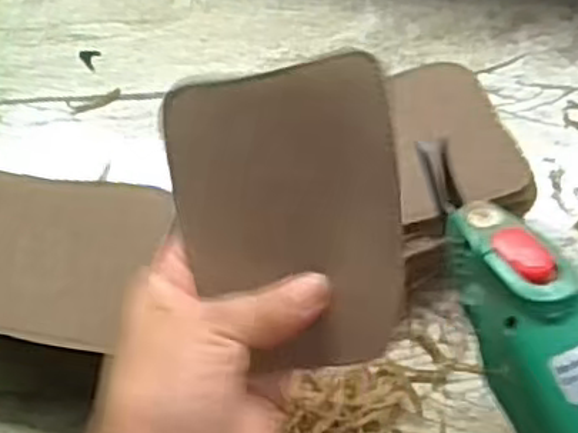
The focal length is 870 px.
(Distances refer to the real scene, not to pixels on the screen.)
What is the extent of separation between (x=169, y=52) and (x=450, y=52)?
180 mm

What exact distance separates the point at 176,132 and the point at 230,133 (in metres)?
0.02

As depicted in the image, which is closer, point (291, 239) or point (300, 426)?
point (291, 239)

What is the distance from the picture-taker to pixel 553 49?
1.843ft

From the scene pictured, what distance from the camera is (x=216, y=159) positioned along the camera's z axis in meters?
0.34

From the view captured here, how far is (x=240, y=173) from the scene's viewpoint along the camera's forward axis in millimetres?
339

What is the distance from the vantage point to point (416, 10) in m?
0.58

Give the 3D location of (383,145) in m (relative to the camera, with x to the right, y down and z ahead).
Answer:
(0.035, -0.027, 0.329)

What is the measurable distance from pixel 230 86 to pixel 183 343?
0.337ft

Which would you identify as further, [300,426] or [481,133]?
[481,133]

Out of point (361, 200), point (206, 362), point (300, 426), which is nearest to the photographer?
point (206, 362)

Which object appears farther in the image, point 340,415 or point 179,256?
point 340,415

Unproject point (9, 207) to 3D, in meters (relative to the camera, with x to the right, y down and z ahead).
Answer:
(-0.143, -0.004, 0.438)

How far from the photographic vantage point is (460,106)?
1.578ft

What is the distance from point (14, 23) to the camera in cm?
57.2

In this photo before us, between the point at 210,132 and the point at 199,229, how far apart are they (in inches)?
1.52

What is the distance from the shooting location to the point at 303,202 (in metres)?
0.34

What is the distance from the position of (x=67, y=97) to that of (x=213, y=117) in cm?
23.5

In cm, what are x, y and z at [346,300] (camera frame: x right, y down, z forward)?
(2.2, 3.2, 33.4)

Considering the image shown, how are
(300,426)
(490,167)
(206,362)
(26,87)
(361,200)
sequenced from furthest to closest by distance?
(26,87)
(490,167)
(300,426)
(361,200)
(206,362)

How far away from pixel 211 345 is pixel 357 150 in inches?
3.65

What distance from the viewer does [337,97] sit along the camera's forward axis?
0.33 meters

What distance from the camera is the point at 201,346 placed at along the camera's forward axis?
29.6 centimetres
